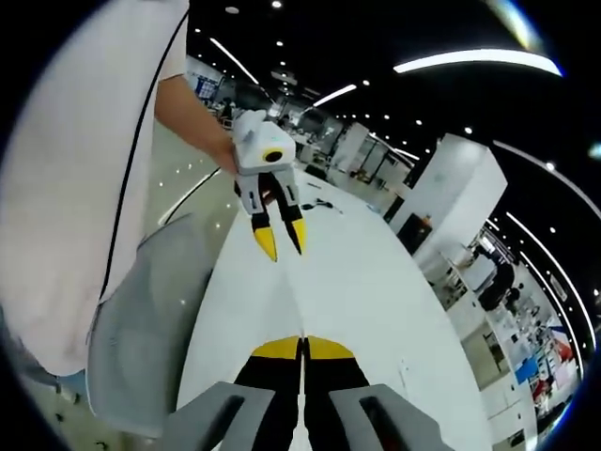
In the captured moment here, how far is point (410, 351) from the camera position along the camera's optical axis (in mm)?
535

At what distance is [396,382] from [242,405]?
588 millimetres

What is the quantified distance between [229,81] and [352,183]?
15.946 ft

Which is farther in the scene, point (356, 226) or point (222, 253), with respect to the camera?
point (356, 226)

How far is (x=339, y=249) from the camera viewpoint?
0.871 meters

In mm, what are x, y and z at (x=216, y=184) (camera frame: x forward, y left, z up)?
(2867, 1356, 915)

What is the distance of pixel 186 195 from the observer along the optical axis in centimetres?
228.2

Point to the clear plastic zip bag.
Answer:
[291, 293]

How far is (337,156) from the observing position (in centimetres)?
553.1

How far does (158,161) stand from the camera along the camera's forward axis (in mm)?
2616

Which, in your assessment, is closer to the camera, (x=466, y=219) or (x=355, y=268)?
(x=355, y=268)

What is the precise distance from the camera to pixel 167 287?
0.314 meters

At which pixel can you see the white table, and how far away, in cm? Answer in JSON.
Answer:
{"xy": [376, 282], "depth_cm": 79.2}

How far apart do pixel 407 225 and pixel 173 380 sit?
306.7 cm

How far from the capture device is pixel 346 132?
518.9 centimetres

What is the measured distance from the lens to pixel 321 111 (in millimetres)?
4893

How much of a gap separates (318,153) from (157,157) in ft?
14.275

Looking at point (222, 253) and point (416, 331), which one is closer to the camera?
point (222, 253)

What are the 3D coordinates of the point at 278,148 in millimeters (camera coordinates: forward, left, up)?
(223, 28, 114)
